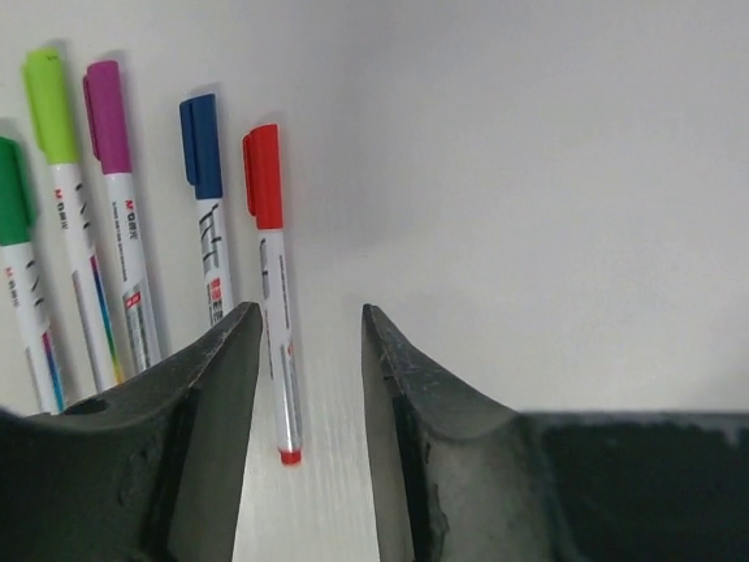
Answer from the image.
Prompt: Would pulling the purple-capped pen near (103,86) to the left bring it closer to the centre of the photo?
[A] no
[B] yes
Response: A

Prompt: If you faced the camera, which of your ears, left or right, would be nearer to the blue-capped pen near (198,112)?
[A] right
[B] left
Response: A

